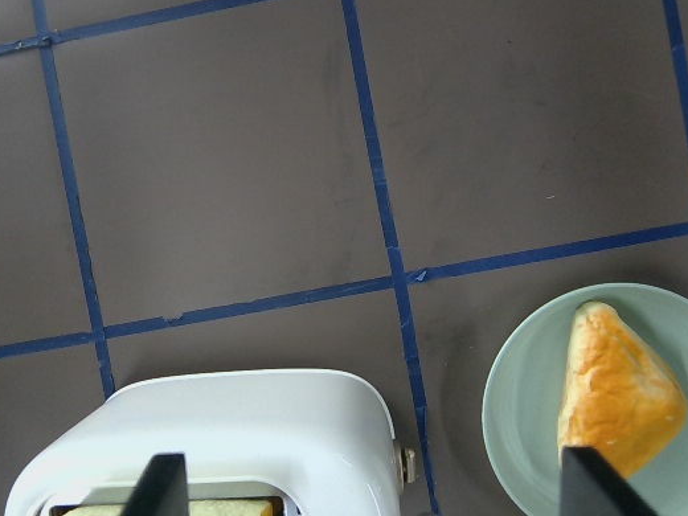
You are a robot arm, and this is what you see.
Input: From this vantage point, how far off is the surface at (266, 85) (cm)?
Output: 47.5 cm
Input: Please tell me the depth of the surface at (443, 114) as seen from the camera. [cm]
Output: 47.3 cm
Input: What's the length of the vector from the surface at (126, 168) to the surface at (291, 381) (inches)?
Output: 8.4 in
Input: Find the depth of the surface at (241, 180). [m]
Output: 0.482 m
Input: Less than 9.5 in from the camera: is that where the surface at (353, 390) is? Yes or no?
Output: no
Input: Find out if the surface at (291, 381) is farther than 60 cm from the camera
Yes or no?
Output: no
